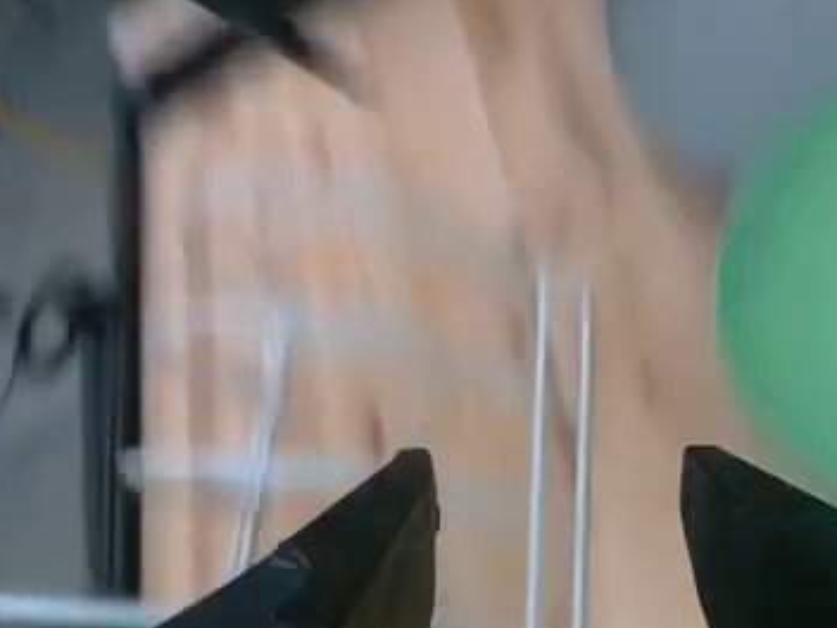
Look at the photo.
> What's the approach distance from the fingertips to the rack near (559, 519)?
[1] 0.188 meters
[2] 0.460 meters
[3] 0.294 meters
3
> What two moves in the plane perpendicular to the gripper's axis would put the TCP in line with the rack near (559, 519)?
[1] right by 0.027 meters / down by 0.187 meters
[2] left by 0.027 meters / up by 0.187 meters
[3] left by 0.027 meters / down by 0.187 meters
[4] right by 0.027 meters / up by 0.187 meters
1
